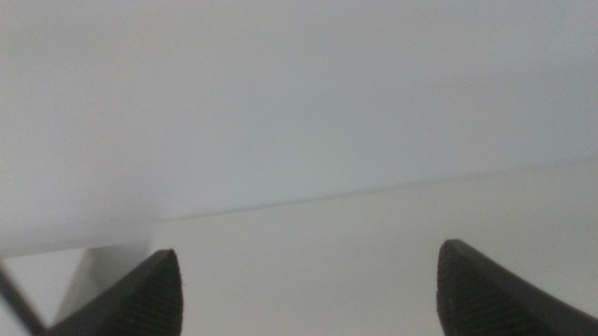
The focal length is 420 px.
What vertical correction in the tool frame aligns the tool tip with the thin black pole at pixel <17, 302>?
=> 21.3 centimetres down
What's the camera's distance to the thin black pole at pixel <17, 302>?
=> About 42.7 centimetres
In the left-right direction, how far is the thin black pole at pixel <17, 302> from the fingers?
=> 28.9 centimetres to the left
